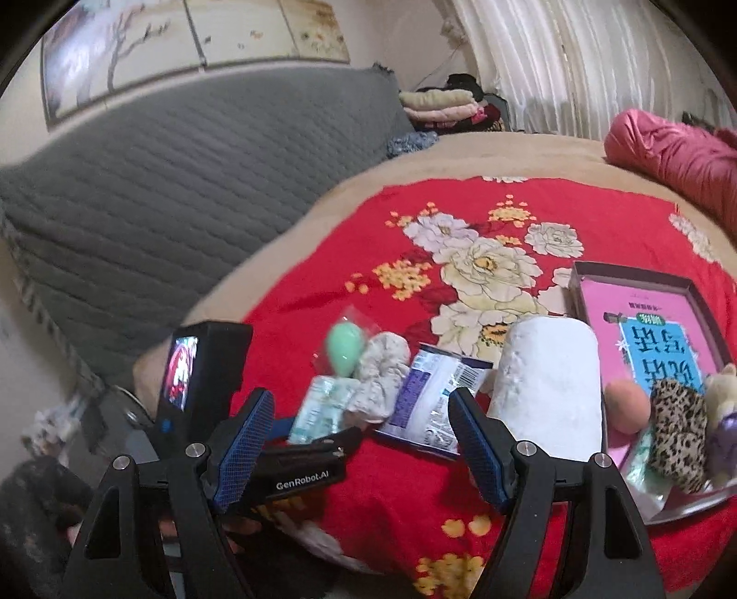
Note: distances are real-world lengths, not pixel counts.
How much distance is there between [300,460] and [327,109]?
1221 mm

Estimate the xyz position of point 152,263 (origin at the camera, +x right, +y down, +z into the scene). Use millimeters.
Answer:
(-450, -111, 479)

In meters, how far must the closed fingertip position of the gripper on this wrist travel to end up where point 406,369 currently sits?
0.139

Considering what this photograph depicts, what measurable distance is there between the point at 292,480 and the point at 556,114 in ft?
10.050

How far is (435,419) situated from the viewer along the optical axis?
8.39 inches

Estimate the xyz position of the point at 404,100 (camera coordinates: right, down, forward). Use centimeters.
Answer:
(27.9, -145.9, 151.3)

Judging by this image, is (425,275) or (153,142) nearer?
(425,275)

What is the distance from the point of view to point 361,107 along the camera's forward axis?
1133mm

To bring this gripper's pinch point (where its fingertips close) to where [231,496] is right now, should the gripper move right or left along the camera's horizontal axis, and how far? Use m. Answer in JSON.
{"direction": "left", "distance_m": 0.041}

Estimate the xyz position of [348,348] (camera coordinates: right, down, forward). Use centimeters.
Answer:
(-1.5, 3.4, 29.3)

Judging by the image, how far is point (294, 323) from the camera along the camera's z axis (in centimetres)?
39.9

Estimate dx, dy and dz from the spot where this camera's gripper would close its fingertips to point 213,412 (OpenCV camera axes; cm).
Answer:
(-7.8, 1.4, -0.3)

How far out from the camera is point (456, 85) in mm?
1850

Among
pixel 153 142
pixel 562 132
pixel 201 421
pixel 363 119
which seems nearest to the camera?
pixel 201 421

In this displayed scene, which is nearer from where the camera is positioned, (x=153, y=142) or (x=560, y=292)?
(x=560, y=292)

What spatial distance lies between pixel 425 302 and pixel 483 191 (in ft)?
1.374

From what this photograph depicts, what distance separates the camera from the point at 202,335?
135 mm

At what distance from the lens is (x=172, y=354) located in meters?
0.163

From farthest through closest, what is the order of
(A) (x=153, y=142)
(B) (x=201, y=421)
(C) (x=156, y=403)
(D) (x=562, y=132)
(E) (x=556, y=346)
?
(D) (x=562, y=132) → (A) (x=153, y=142) → (C) (x=156, y=403) → (E) (x=556, y=346) → (B) (x=201, y=421)

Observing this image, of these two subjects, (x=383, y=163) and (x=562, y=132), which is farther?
(x=562, y=132)

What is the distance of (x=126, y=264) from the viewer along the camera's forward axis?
1.405 ft

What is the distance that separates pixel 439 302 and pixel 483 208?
315 mm

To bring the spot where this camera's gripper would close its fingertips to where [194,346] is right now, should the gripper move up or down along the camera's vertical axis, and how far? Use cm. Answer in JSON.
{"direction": "up", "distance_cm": 1.9}

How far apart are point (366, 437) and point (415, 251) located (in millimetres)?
325

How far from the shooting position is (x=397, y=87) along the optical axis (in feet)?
4.800

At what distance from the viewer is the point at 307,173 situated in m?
0.870

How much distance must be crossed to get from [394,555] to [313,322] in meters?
0.303
